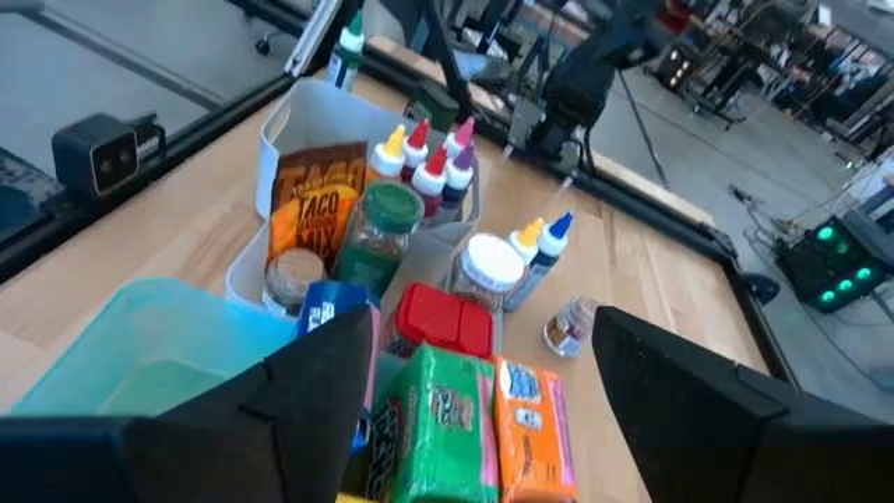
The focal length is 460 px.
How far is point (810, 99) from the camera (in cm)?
494.3
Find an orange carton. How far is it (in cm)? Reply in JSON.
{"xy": [531, 414], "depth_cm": 21.4}
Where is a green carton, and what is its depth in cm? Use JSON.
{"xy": [446, 418], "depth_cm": 19.6}
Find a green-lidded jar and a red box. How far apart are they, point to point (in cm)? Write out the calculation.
Green-lidded jar: at (380, 222), depth ≈ 30.6 cm
Red box: at (446, 320), depth ≈ 29.6 cm
Difference in the image plane ≈ 7.8 cm
Depth difference = 30.6 - 29.6 = 1.0 cm
Total distance = √(difference in the image plane² + depth difference²) = √(7.8² + 1.0²) = 7.9 cm
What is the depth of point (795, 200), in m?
4.42
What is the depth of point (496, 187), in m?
0.62
